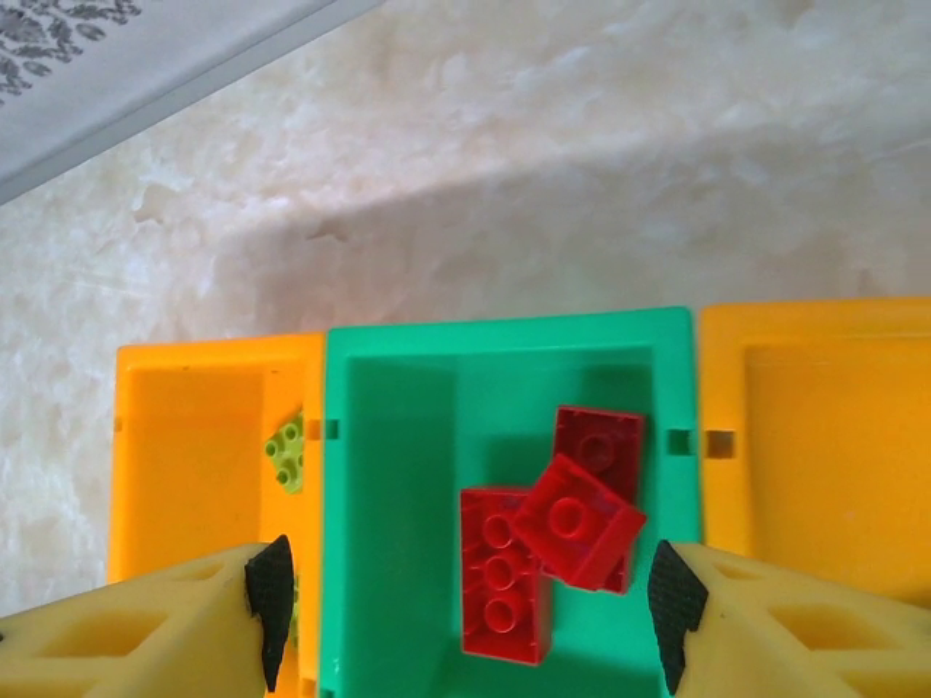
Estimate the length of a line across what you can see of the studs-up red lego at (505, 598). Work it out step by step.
Actual size: about 6.4 cm
Endpoints: (504, 489), (507, 659)
Size in pixels = sqrt((507 - 504)^2 + (659 - 489)^2) = 170 px
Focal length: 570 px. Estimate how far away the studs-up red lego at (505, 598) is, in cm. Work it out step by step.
Distance = focal length * actual size / size in pixels = 570 * 6.4 / 170 = 21.5 cm
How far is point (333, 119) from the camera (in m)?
0.309
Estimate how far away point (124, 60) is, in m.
0.366
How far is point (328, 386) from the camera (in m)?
0.198
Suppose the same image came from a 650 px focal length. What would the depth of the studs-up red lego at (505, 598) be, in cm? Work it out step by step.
Distance = focal length * actual size / size in pixels = 650 * 6.4 / 170 = 24.5 cm
